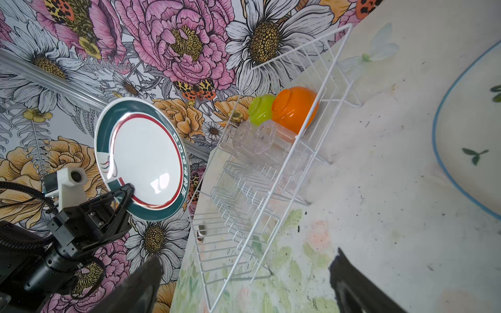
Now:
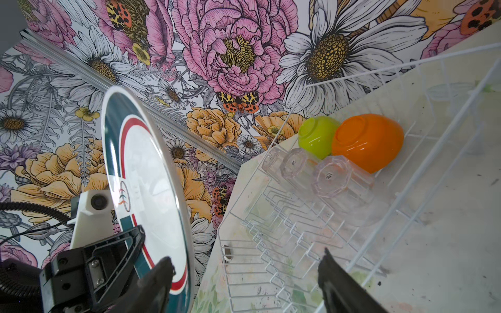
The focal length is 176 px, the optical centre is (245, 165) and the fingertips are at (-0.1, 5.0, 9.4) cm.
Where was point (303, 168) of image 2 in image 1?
[248, 137]
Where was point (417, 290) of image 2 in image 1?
[326, 209]
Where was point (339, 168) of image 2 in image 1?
[268, 129]
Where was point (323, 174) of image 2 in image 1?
[259, 137]
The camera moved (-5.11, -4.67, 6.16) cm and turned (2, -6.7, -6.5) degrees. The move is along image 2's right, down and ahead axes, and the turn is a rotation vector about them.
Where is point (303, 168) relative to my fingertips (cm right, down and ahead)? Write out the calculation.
Same point in image 1: (248, 137)
Lens distortion: small
Corrected for the turn = (248, 137) rotated by (-2, 6.7, 6.5) degrees = (271, 145)
Shift in x = 271 − 303 = -32 px
Pixels from centre = 271 − 245 = 26 px
Depth = (focal length × move right − pixels from centre × move ahead) / shift = (176 × (-5.11) − 26 × 6.16) / (-32) = (-899.36 − 160.16) / (-32) = -1059.52 / (-32) = 33.1 cm
Right of the camera = (x − centre x) × depth / focal length = (303 − 245) × 33.1 / 176 = 10.9 cm
Down from the camera = (y − centre y) × depth / focal length = (168 − 165) × 33.1 / 176 = 0.6 cm
Offset = (right, down, depth) − fingertips = (10.9, 0.6, 33.1) − (-0.1, 5.0, 9.4) = (11.0, -4.4, 23.7) cm
Would closing now pinch that exact spot? no
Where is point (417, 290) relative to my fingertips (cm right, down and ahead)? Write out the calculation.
Same point in image 1: (326, 209)
Lens distortion: small
Corrected for the turn = (326, 209) rotated by (-2, 6.7, 6.5) degrees = (347, 229)
Shift in x = 347 − 417 = -70 px
Pixels from centre = 347 − 245 = 102 px
Depth = (focal length × move right − pixels from centre × move ahead) / shift = (176 × (-5.11) − 102 × 6.16) / (-70) = (-899.36 − 628.32) / (-70) = -1527.68 / (-70) = 21.8 cm
Right of the camera ≈ 21.5 cm
Down from the camera ≈ 14.4 cm
Offset = (right, down, depth) − fingertips = (21.5, 14.4, 21.8) − (-0.1, 5.0, 9.4) = (21.6, 9.4, 12.4) cm
Would closing now pinch that exact spot? no
